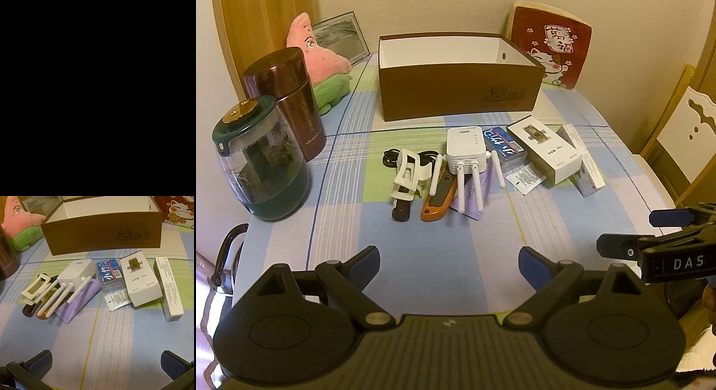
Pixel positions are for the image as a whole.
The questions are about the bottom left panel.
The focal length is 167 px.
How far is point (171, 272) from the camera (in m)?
0.297
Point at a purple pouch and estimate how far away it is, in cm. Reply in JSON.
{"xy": [77, 300], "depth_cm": 34.1}
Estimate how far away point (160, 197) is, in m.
0.473
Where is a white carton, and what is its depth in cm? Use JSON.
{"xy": [140, 281], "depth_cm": 29.9}
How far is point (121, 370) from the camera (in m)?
0.261
